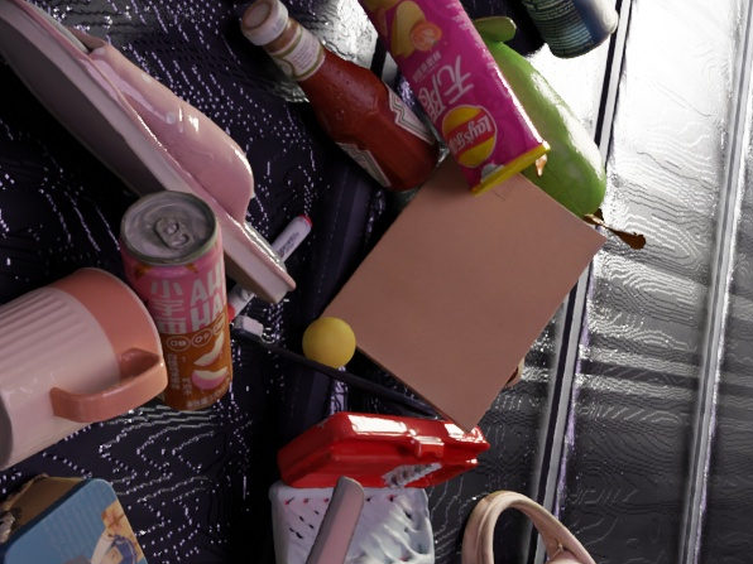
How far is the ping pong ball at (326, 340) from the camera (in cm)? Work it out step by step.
Edges: (301, 344), (357, 344)
Actual size parallel to the image plane ≈ 4.2 cm
Size in the image = 357 - 301 = 56 px
Focal length ≈ 1160 px
Depth = focal length × actual size / size in the image = 1160 × 4.2 / 56 = 87.0 cm
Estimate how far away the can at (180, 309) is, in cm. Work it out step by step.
Edges: (159, 191), (206, 408)
Actual size parallel to the image plane ≈ 13.4 cm
Size in the image = √((206 - 159)² + (408 - 191)²) = 222 px
Depth = focal length × actual size / size in the image = 1160 × 13.4 / 222 = 70.0 cm
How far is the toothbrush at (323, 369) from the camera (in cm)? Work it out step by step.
Edges: (232, 330), (438, 416)
Actual size parallel to the image plane ≈ 16.5 cm
Size in the image = √((438 - 232)² + (416 - 330)²) = 223 px
Depth = focal length × actual size / size in the image = 1160 × 16.5 / 223 = 85.8 cm
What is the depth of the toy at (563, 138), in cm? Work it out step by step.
Edges: (505, 16), (624, 242)
Actual size parallel to the image plane ≈ 23.1 cm
Size in the image = √((624 - 505)² + (242 - 16)²) = 255 px
Depth = focal length × actual size / size in the image = 1160 × 23.1 / 255 = 105.1 cm
